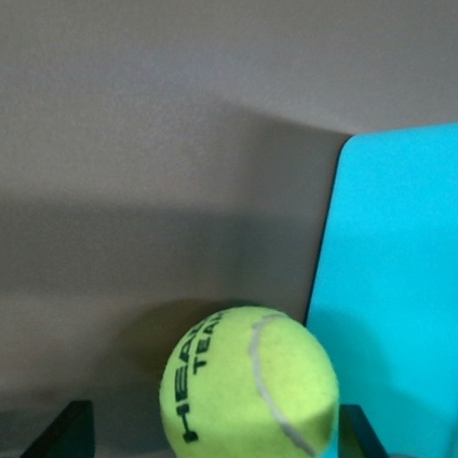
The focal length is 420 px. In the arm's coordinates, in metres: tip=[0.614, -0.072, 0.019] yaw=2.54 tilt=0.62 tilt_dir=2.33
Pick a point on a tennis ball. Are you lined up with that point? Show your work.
Tennis ball: pixel (248, 400)
Where the gripper would land if it went straight down: (219, 413)
Gap right in the image ≈ -0.007 m, after correcting for the viewing angle (in raw pixels, the point is right of the landing spot)
Gap up in the image ≈ 0.022 m
Image right, in the arm's axes = (cos(yaw), sin(yaw)) = (cos(2.54), sin(2.54)) = (-0.824, 0.566)
Image up, in the arm's axes = (-sin(yaw), cos(yaw)) = (-0.566, -0.824)
Move = gap right · image right + gap up · image up = -0.007 · (-0.824, 0.566) + 0.022 · (-0.566, -0.824) = (-0.007, -0.022) m
Target = tip + move = (0.614, -0.072) + (-0.007, -0.022) = (0.607, -0.094) m
Length of the move = √((-0.007)² + (-0.022)²) = 0.023 m
Lined up (within 0.02 m)? 0.023 ≥ 0.02, so no
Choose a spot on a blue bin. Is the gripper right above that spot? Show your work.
Blue bin: pixel (439, 270)
Where the gripper would land if it went straight down: (219, 413)
Gap right in the image ≈ 0.069 m
Gap up in the image ≈ 0.056 m
Image right, in the arm's axes = (cos(yaw), sin(yaw)) = (cos(2.54), sin(2.54)) = (-0.824, 0.566)
Image up, in the arm's axes = (-sin(yaw), cos(yaw)) = (-0.566, -0.824)
Move = gap right · image right + gap up · image up = 0.069 · (-0.824, 0.566) + 0.056 · (-0.566, -0.824) = (-0.089, -0.007) m
Target = tip + move = (0.614, -0.072) + (-0.089, -0.007) = (0.525, -0.079) m
Length of the move = √((-0.089)² + (-0.007)²) = 0.089 m
Lined up (within 0.02 m)? 0.089 ≥ 0.02, so no
